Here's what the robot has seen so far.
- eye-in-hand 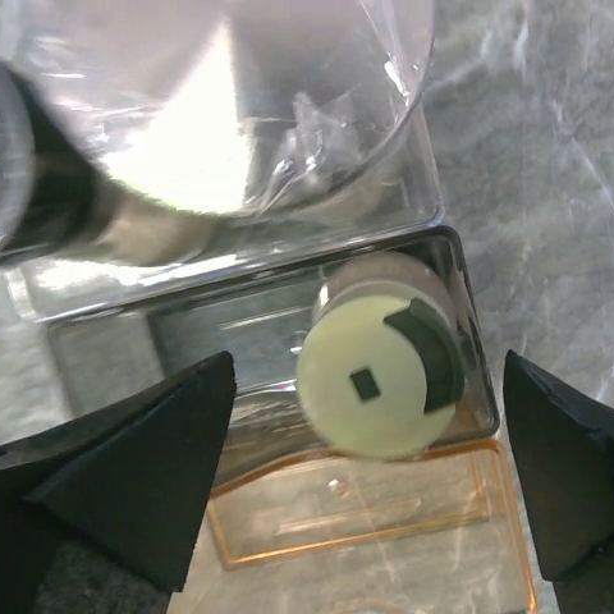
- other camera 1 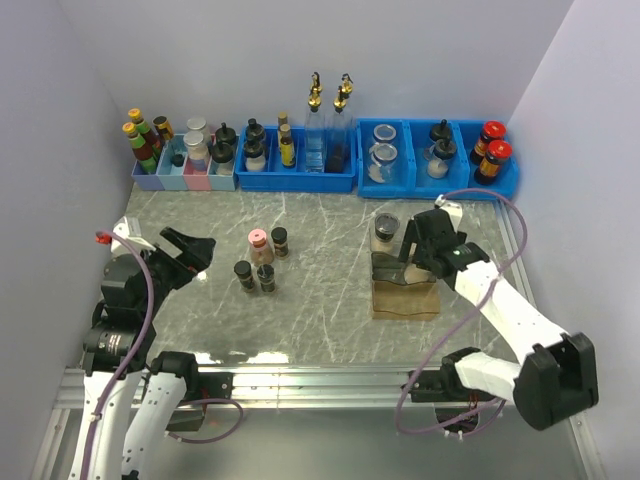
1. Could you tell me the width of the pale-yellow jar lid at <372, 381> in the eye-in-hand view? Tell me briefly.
Maybe 4.6 cm.
